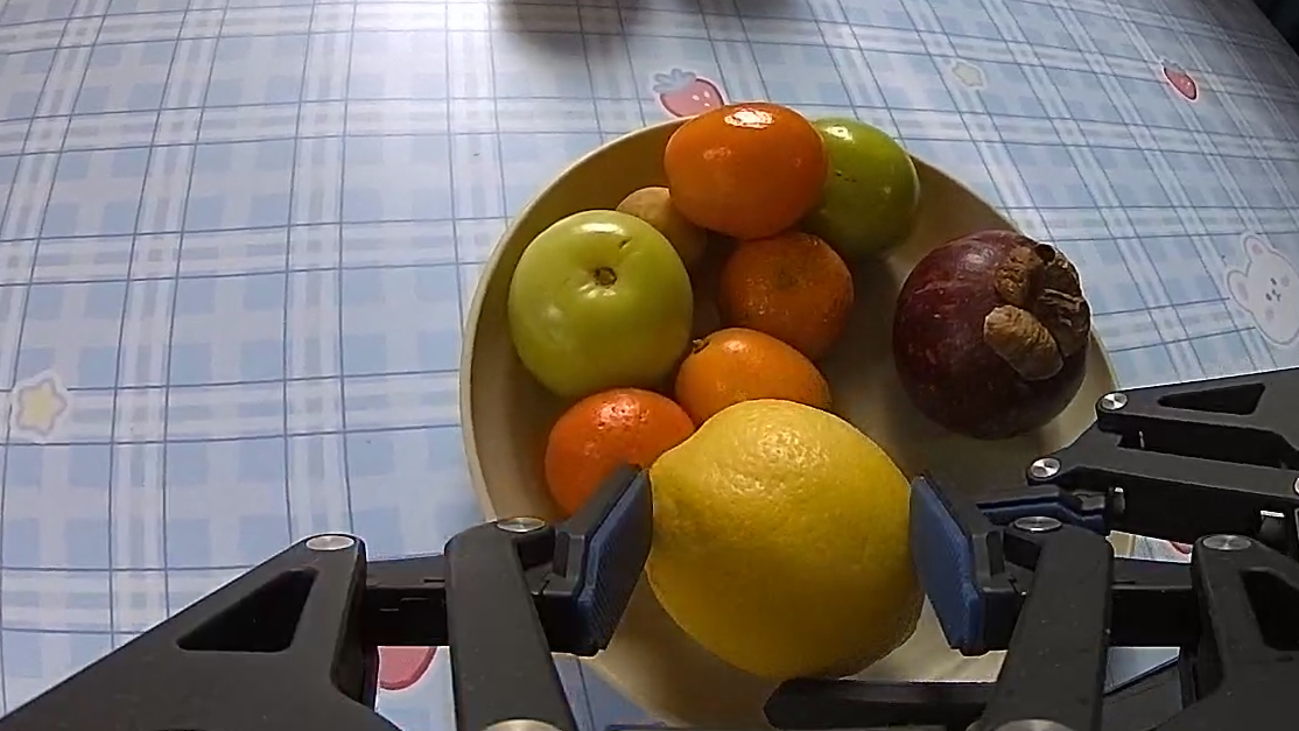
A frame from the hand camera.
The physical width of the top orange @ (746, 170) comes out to 43 mm.
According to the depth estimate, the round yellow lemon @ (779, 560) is 147 mm from the camera.
